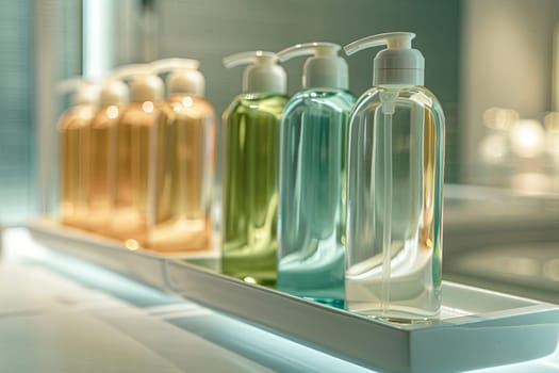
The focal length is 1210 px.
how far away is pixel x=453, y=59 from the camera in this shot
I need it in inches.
Roughly 39.2 inches.
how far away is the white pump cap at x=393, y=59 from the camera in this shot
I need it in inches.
Roughly 32.2 inches.
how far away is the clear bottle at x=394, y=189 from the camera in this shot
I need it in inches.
Roughly 32.3 inches.
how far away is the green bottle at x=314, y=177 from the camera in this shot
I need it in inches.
Roughly 35.7 inches.
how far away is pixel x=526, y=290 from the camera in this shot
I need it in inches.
Roughly 36.8 inches.
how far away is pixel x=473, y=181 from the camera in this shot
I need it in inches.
Roughly 39.0 inches.
